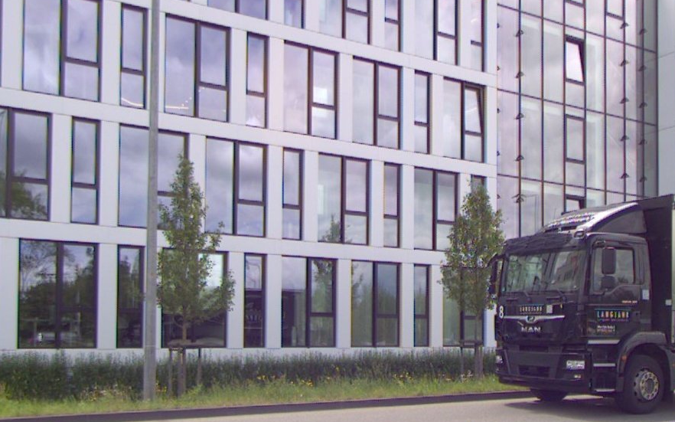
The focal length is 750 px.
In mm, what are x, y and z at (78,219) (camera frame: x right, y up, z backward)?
(-7511, -270, -22286)

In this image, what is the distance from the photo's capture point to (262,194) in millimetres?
25377

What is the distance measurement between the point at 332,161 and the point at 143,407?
61.7 feet

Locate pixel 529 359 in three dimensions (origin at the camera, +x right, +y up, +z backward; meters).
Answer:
(3.34, -2.47, -12.82)

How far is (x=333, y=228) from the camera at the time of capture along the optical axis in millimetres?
31928

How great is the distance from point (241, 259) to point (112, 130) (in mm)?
5429

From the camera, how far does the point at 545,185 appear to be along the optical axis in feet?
112

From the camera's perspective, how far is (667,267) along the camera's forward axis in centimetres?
1263

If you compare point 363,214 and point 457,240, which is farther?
point 363,214

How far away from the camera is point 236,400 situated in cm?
1137

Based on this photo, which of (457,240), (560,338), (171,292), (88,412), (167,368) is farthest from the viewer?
(457,240)

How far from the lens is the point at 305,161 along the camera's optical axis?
1036 inches

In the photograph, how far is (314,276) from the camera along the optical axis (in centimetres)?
3129

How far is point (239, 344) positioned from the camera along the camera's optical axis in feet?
79.5

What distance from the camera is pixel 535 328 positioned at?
12.9m

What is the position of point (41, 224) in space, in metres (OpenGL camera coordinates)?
(-8.37, -0.41, -21.74)

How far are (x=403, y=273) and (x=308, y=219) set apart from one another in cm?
430

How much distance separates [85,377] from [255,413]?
1204 cm

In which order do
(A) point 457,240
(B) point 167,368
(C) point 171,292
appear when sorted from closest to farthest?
(C) point 171,292, (B) point 167,368, (A) point 457,240

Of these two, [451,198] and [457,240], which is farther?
[451,198]

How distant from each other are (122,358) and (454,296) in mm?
10218

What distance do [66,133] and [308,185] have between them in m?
7.93

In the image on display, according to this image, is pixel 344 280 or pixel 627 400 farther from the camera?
pixel 344 280
